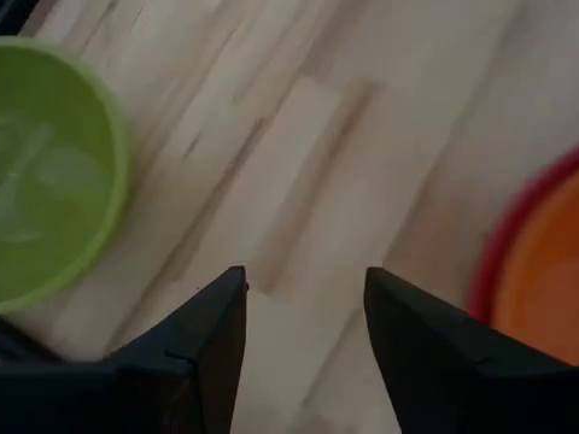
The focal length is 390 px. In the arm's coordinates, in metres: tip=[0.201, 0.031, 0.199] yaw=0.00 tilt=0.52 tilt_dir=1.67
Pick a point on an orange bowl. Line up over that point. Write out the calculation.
Orange bowl: at (567, 291)
Spot straight below the gripper: (308, 288)
Gap right in the image ≈ 0.168 m
Gap up in the image ≈ -0.003 m
Image right, in the arm's axes = (cos(yaw), sin(yaw)) = (cos(0.00), sin(0.00)) = (1.000, 0.000)
Image up, in the arm's axes = (-sin(yaw), cos(yaw)) = (0.000, 1.000)
Move = gap right × image right + gap up × image up = 0.168 × (1.000, 0.000) + (-0.003) × (0.000, 1.000) = (0.168, -0.003) m
Target = tip + move = (0.201, 0.031) + (0.168, -0.003) = (0.369, 0.028) m
Distance to move = √(0.168² + (-0.003)²) = 0.168 m
Lined up to begin with (within 0.02 m)? 0.168 ≥ 0.02, so no
